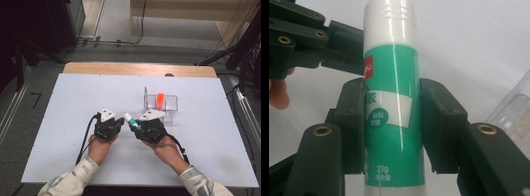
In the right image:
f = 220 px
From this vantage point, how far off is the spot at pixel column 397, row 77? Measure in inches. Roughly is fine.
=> 3 inches or so.
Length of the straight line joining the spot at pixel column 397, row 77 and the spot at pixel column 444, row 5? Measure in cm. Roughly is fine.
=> Best guess: 22 centimetres.
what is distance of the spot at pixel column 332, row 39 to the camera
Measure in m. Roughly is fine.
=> Somewhere near 0.12 metres.
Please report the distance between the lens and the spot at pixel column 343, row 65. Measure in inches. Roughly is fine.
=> Close to 5 inches.
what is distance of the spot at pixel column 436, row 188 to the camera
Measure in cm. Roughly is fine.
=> The depth is 16 centimetres.
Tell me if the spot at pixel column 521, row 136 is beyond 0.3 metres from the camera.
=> Nope
